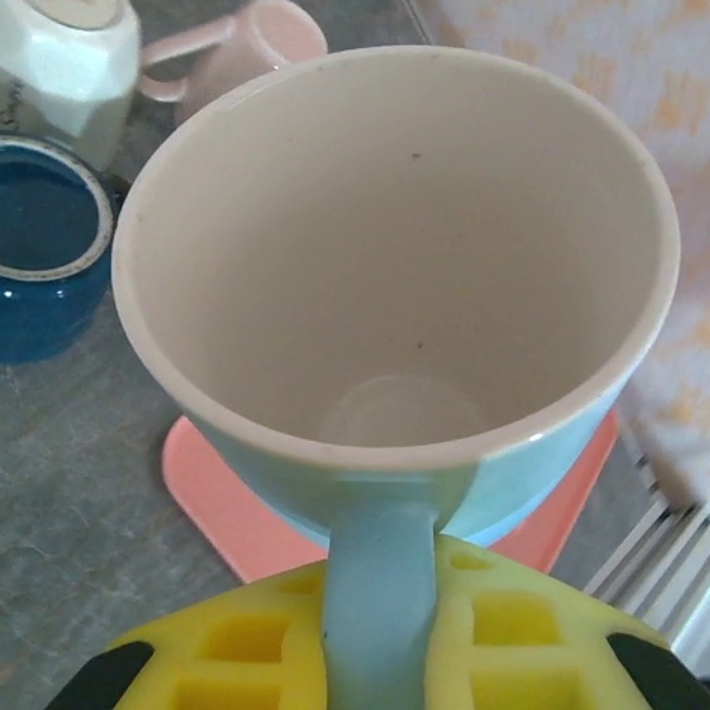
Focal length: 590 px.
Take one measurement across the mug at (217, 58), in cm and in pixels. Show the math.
Physical size ≈ 12.1 cm
Endpoints: (143, 94), (307, 15)
Size in the image = √((307 - 143)² + (94 - 15)²) = 182 px
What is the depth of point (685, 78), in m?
0.545
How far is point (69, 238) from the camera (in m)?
0.261
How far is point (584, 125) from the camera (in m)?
0.100
